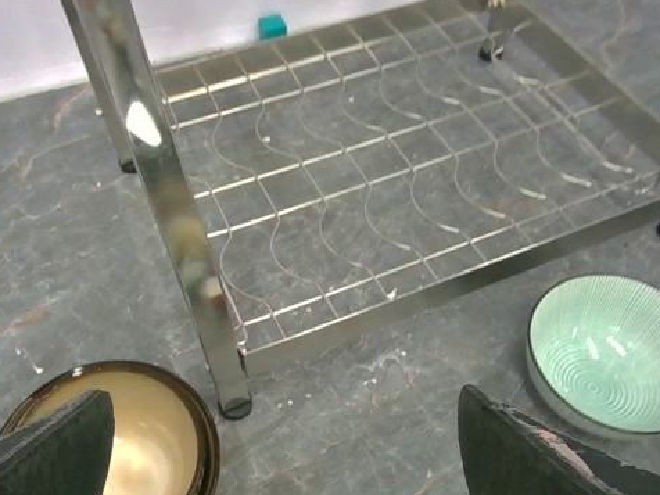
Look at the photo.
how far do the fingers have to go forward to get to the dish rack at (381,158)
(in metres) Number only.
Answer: 0.378
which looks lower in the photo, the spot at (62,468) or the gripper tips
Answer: The spot at (62,468).
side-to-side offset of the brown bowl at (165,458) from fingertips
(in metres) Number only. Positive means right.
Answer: -0.073
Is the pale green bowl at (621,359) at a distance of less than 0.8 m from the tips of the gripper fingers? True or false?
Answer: True.
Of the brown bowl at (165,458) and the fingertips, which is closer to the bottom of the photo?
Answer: The brown bowl at (165,458).
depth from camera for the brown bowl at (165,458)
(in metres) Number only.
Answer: 0.362
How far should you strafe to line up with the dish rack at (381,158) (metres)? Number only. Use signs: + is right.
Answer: +0.086
